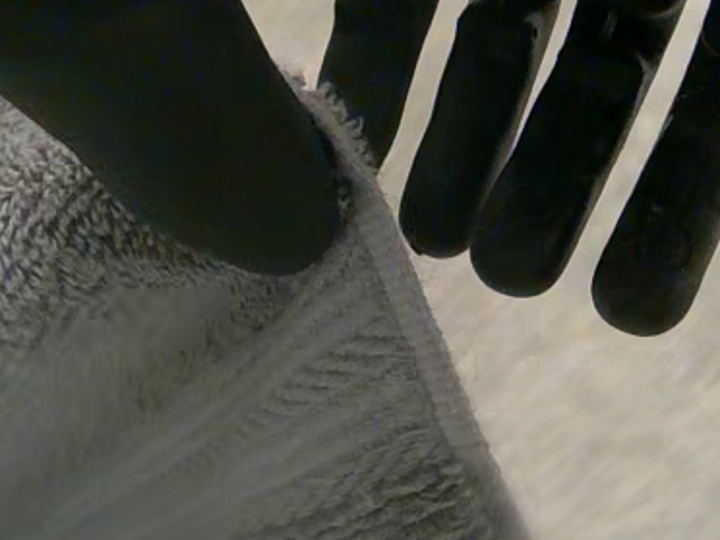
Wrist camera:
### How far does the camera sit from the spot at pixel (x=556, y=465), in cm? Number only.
64

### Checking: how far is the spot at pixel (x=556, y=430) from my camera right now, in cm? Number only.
64

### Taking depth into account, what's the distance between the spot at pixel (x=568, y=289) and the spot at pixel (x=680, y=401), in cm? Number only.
13

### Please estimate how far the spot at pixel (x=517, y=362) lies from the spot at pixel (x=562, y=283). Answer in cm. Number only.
8

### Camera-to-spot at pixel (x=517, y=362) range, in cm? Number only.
66

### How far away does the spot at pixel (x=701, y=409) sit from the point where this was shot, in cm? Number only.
60

